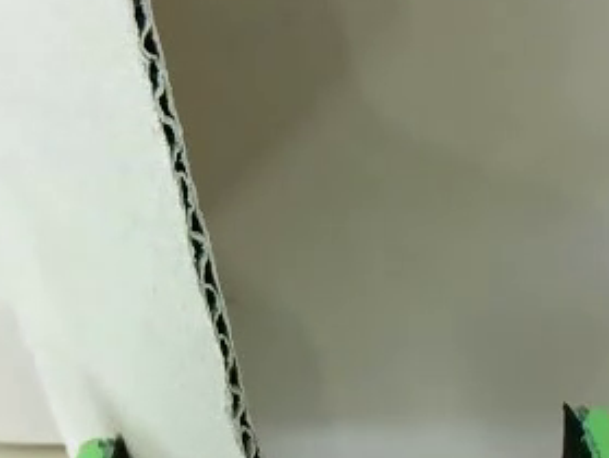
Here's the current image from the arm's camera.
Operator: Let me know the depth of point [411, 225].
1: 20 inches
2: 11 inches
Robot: 2: 11 inches
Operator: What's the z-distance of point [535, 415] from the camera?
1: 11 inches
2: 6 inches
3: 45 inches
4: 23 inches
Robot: 1: 11 inches
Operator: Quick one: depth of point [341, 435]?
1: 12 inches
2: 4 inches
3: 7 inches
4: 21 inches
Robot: 1: 12 inches
